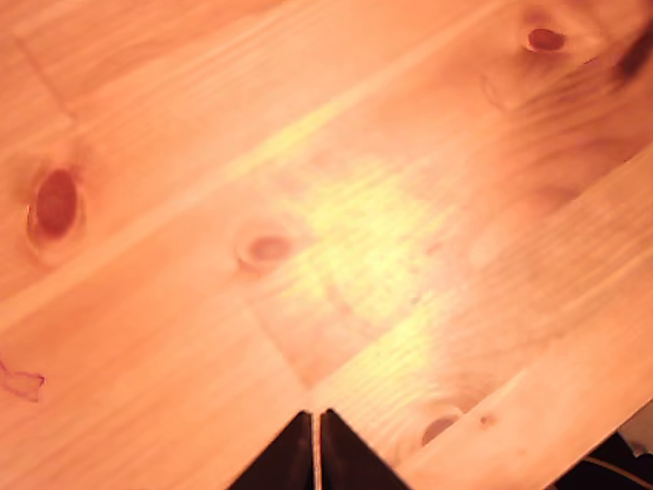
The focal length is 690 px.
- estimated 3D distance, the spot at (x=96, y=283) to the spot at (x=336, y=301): 94mm
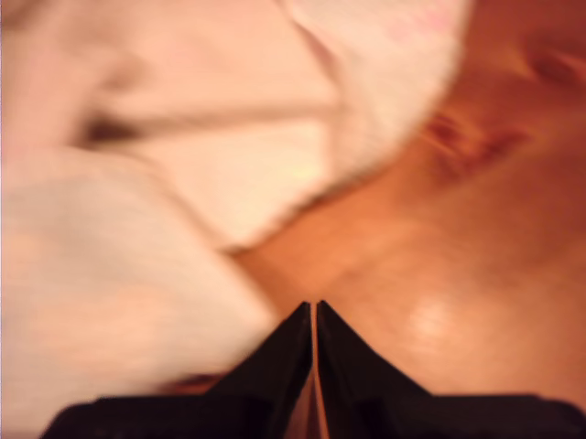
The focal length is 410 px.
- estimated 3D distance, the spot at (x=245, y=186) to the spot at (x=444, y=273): 83mm
